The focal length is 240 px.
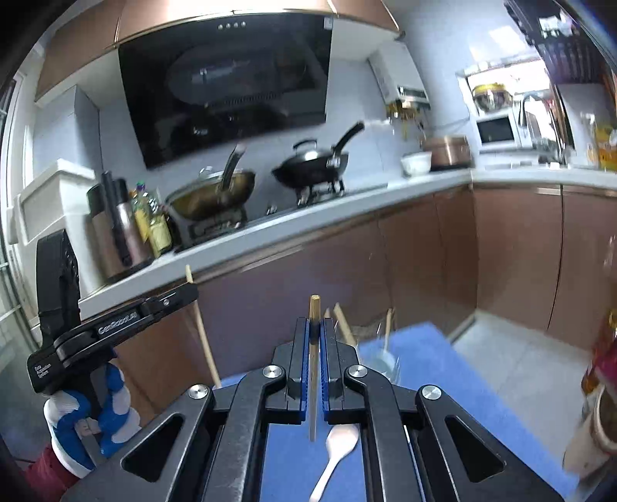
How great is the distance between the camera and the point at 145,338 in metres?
0.454

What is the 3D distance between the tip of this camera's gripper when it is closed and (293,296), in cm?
47.3

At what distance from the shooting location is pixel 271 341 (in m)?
0.594

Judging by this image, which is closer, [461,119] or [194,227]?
[194,227]

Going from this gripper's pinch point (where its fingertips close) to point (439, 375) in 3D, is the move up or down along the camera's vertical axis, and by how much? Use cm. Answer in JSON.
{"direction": "down", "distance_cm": 19.2}

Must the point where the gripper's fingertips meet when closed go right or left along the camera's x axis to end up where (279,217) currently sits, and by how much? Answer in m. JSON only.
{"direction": "left", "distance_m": 0.083}

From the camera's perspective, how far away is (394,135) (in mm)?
1303

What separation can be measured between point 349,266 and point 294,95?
816mm

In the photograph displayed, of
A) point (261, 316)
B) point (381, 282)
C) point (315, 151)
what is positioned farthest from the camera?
point (315, 151)

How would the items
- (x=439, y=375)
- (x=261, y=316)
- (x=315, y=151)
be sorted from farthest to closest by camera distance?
1. (x=315, y=151)
2. (x=261, y=316)
3. (x=439, y=375)

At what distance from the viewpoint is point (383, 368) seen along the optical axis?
312 millimetres

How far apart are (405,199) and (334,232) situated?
0.280m

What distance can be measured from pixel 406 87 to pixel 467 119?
45.3 centimetres

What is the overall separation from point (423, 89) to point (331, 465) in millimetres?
1888

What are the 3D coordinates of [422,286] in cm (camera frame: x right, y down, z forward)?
(39.5, 8.5, 80.0)

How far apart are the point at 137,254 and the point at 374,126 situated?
137.5 centimetres

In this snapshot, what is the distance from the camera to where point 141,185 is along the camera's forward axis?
64.4 cm

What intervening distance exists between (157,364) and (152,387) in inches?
3.49

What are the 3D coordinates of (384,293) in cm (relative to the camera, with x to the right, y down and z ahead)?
(22.0, 9.6, 72.1)

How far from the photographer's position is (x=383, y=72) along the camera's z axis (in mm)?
1090

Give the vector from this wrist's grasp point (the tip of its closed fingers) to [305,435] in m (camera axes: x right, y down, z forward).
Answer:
(-0.017, 0.278, 0.220)

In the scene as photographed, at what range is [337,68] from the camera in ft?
3.547

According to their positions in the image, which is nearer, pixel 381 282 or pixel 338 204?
pixel 338 204

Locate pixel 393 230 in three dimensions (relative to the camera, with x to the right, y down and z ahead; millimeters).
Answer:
(242, -98, 694)

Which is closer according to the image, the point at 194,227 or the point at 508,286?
the point at 194,227

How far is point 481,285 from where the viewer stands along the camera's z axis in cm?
98.1

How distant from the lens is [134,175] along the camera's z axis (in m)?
0.796
